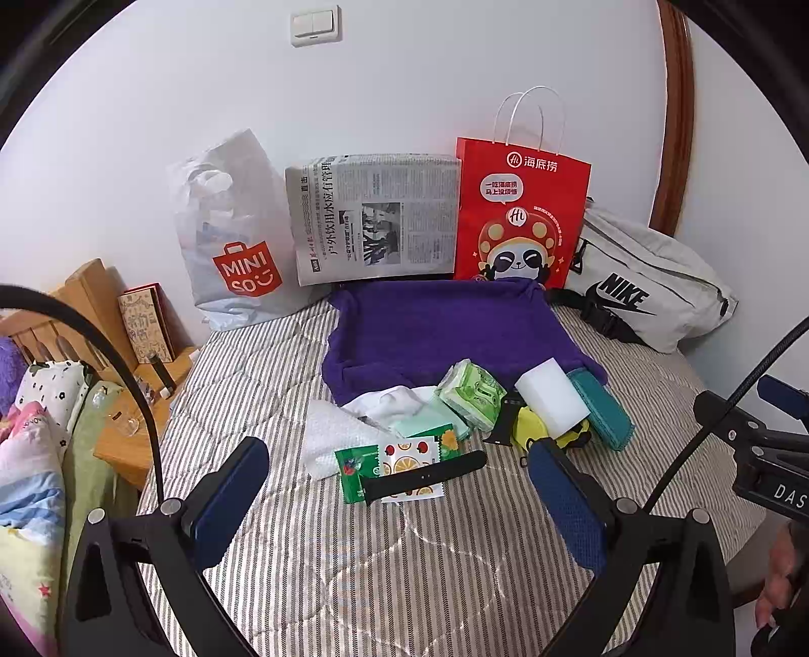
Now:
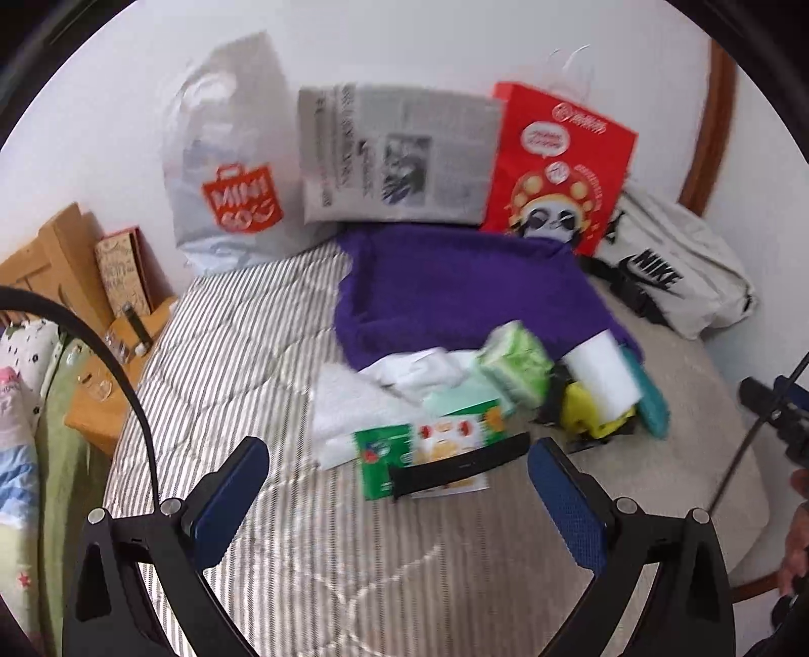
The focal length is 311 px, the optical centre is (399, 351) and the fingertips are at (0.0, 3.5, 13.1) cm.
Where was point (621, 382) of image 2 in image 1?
[567, 402]
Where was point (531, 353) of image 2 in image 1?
[482, 384]
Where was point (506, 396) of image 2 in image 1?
[461, 421]
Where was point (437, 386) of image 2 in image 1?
[400, 415]
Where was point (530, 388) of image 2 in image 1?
[481, 413]
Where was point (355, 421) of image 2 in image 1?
[337, 443]
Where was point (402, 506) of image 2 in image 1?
[373, 508]
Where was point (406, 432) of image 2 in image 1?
[376, 451]
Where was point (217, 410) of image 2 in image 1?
[233, 439]
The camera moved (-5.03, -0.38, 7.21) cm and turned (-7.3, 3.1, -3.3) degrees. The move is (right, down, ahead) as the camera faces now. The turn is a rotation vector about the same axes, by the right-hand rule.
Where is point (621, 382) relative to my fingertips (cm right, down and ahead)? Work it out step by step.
In image 1: (567, 402)
Lens distortion: too large to triangulate
Depth: about 24.1 cm
Right of the camera: about 21.2 cm
Down from the camera: about 3.0 cm
Offset = (right, down, depth) - fingertips = (21.2, 3.0, 24.1) - (0.0, 3.5, 13.1) = (21.2, -0.5, 11.0) cm
If I closed now, would that point be between the fingertips? no
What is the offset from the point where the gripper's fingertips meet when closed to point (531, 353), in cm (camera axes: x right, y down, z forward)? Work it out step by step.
In image 1: (482, 384)
Lens distortion: too large to triangulate
Depth: about 27.2 cm
Right of the camera: about 12.3 cm
Down from the camera: about 0.2 cm
Offset = (right, down, depth) - fingertips = (12.3, 0.2, 27.2) - (0.0, 3.5, 13.1) = (12.3, -3.3, 14.1) cm
If I closed now, would that point be between the fingertips? no
